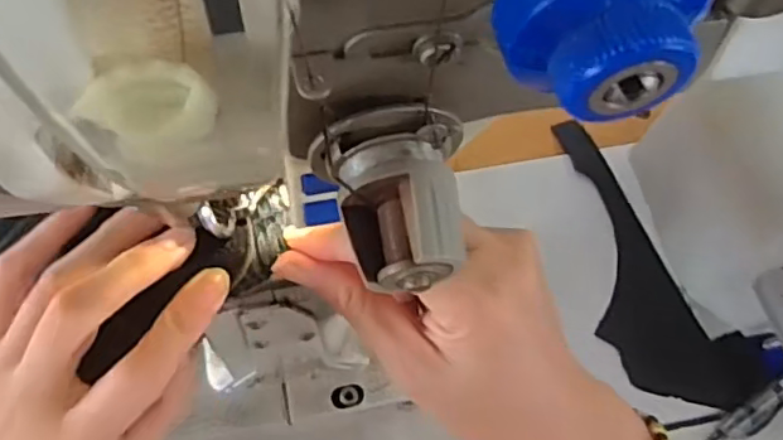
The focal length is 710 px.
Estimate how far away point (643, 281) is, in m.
0.447
